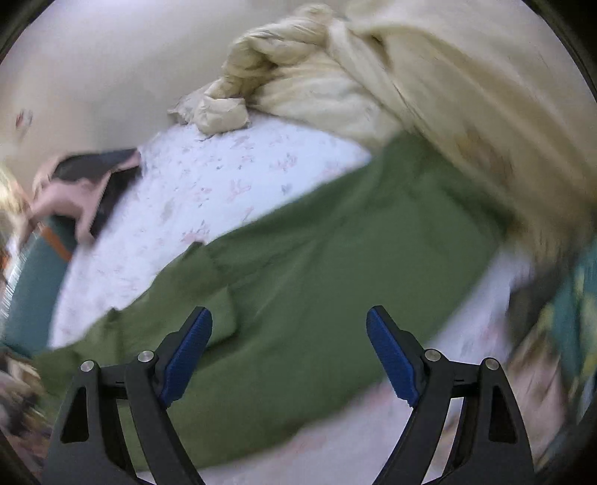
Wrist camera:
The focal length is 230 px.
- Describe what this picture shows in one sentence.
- A gripper with blue-padded fingers is held over a green garment or cloth spread on a white patterned sheet, with crumpled cream fabric behind it and other items at the sides.
- the depth at the point at pixel (317, 269)? (in millimetres)
- ~256 mm.
- Could you estimate how far the crumpled cream duvet at pixel (355, 75) is from the camera? (in millimetres)
- ~364 mm.
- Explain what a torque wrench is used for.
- It tightens a nut or bolt to a chosen torque, so that it is neither too loose nor too tight.
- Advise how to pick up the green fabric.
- Pinch a raised fold or loose edge of it and lift slowly, so the sheet underneath isn't grabbed too.
- What's the z-distance of the sheet at pixel (209, 179) from the camera? (in millimetres)
- ~473 mm.
